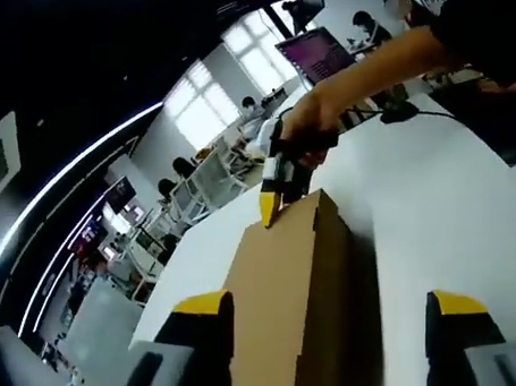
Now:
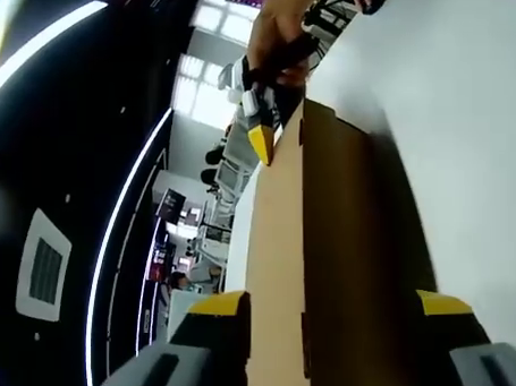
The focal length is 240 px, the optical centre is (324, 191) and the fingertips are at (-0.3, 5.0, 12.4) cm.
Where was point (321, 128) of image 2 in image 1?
[327, 220]
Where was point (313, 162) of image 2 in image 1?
[319, 246]
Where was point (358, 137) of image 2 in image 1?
[346, 234]
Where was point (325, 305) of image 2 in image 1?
[314, 355]
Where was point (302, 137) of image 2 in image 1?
[315, 224]
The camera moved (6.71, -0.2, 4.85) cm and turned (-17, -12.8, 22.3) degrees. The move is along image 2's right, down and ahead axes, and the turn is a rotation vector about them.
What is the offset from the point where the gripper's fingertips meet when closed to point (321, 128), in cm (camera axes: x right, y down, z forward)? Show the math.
Match in image 1: (327, 220)
Lens distortion: small
Without the rotation = (327, 220) rotated by (17, 12.8, -22.3) degrees = (378, 135)
Disparity in x = 378 - 321 = 57 px
Pixels from centre = 378 - 324 = 54 px
Depth = (focal length * move right - pixels from centre * move ahead) / disparity = (240 * 6.71 - 54 * 4.85) / 57 = (1610.4 - 261.9) / 57 = 1348.5 / 57 = 23.7 cm
Right of the camera: about -0.3 cm
Down from the camera: about -6.4 cm
Offset = (right, down, depth) - fingertips = (-0.3, -6.4, 23.7) - (-0.3, 5.0, 12.4) = (0.0, -11.4, 11.3) cm
Is that point where the fingertips would close? no
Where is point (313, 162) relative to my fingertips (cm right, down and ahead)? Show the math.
Match in image 1: (319, 246)
Lens distortion: small
Without the rotation = (319, 246) rotated by (17, 12.8, -22.3) degrees = (380, 163)
Disparity in x = 380 - 313 = 67 px
Pixels from centre = 380 - 324 = 56 px
Depth = (focal length * move right - pixels from centre * move ahead) / disparity = (240 * 6.71 - 56 * 4.85) / 67 = (1610.4 - 271.6) / 67 = 1338.8 / 67 = 20.0 cm
Right of the camera = (x - centre x) * depth / focal length = (313 - 324) * 20.0 / 240 = -0.9 cm
Down from the camera = (y - centre y) * depth / focal length = (162 - 191) * 20.0 / 240 = -2.4 cm
Offset = (right, down, depth) - fingertips = (-0.9, -2.4, 20.0) - (-0.3, 5.0, 12.4) = (-0.6, -7.4, 7.6) cm
Is that point where the fingertips would close? no
